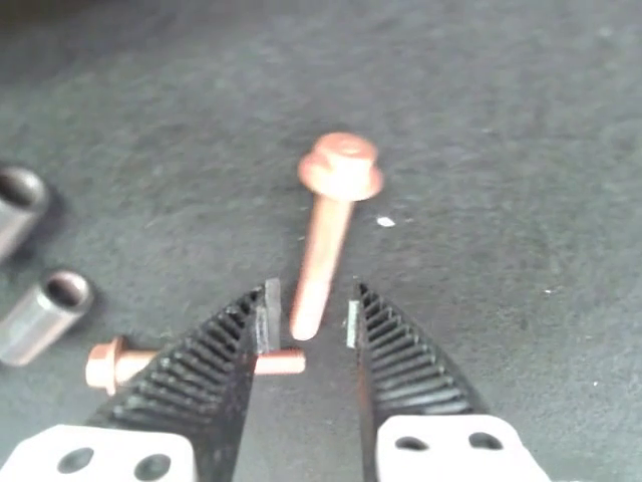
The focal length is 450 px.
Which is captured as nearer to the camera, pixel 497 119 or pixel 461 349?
pixel 497 119

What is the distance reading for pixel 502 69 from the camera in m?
0.113

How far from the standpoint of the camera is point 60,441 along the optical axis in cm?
7.3

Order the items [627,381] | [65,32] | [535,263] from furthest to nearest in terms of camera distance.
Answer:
[627,381]
[535,263]
[65,32]

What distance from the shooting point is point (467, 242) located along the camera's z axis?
14.1cm

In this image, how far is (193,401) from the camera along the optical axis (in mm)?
88

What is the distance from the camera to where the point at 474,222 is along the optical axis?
13.7 cm

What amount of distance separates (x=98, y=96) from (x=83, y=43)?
13mm

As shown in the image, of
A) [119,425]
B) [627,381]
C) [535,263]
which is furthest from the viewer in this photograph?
[627,381]

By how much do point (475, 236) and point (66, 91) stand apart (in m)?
0.123

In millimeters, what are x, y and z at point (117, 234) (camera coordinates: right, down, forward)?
(-65, -2, 146)

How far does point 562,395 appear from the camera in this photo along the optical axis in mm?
178

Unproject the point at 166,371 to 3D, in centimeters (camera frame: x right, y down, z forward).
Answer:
(-3.2, 2.7, 9.3)

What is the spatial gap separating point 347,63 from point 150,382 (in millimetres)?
86

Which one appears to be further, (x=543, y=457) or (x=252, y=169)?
(x=543, y=457)

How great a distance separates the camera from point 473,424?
0.083 m

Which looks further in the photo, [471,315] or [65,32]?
[471,315]

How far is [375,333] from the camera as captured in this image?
10.9 centimetres

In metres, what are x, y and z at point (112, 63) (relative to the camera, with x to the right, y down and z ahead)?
(-0.054, -0.045, 0.118)

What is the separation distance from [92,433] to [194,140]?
8.0 cm

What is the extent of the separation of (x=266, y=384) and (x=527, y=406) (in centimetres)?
10.5

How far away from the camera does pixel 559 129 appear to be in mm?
120

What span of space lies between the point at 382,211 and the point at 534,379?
0.095 metres
